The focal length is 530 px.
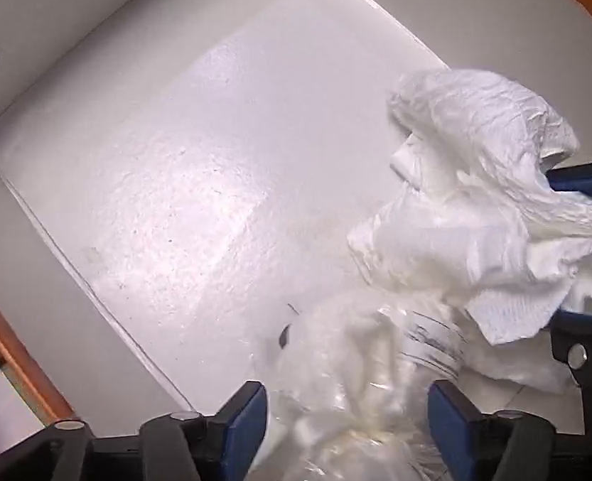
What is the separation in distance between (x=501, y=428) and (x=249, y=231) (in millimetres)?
144

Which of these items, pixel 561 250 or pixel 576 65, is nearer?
pixel 561 250

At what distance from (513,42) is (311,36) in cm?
9.4

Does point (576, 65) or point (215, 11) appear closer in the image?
point (576, 65)

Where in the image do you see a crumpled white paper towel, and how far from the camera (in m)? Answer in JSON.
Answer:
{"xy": [487, 190], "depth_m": 0.164}

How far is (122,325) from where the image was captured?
0.215m

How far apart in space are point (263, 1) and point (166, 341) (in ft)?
0.545

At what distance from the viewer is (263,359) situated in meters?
0.212

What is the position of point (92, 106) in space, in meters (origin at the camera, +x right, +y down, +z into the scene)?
(-0.097, -0.063, 0.233)

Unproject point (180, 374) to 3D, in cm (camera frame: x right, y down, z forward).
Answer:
(-4.8, 5.5, 21.1)

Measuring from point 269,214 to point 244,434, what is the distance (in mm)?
122

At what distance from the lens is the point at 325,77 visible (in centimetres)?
23.5

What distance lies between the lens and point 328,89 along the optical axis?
234mm

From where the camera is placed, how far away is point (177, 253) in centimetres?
22.1

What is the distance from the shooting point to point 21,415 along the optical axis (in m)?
0.204

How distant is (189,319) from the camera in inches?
8.49

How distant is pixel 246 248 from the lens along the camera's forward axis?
8.69 inches

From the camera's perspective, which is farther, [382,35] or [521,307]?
[382,35]
